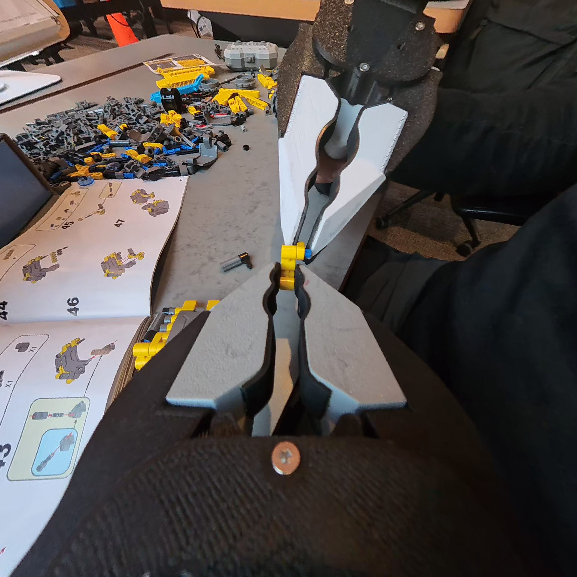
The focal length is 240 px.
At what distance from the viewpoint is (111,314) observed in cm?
16.9

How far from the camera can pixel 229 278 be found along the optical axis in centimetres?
19.3

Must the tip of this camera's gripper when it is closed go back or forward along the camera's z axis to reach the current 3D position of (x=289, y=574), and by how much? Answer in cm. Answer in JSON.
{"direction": "back", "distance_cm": 11.5}

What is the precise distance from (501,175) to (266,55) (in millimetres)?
477

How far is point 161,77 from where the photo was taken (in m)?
0.48

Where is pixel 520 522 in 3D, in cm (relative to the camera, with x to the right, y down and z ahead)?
(10.5, 10.6, 11.0)

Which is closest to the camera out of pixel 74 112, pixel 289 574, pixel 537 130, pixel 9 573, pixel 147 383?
pixel 289 574

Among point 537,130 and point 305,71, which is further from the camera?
point 537,130

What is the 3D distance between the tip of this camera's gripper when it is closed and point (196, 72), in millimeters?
500

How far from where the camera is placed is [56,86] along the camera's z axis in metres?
0.45

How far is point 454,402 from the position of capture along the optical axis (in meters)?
0.06

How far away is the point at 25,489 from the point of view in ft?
0.36

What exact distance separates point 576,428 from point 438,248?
3.930ft

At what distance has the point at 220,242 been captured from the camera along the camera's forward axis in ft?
0.71

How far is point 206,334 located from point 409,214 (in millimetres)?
1401

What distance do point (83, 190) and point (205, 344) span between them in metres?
0.29

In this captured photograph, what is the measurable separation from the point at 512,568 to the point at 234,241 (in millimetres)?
215

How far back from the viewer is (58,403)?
0.414 feet

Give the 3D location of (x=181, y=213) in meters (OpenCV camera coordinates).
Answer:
(-0.105, -0.074, 0.238)

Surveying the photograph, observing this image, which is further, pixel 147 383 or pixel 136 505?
pixel 147 383

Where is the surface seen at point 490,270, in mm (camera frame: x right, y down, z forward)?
(148, -14, 177)

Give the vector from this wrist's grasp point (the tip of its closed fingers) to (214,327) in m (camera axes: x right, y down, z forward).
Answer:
(-0.027, 0.029, -0.064)

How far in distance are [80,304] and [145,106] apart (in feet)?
1.22

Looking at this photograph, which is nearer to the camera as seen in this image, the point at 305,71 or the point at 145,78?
the point at 305,71

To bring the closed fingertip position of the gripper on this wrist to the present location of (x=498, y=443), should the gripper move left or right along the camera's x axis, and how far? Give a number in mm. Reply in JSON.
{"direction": "right", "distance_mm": 109}

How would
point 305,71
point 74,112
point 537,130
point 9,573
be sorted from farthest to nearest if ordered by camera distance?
point 74,112, point 537,130, point 305,71, point 9,573

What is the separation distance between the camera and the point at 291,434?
0.14 meters
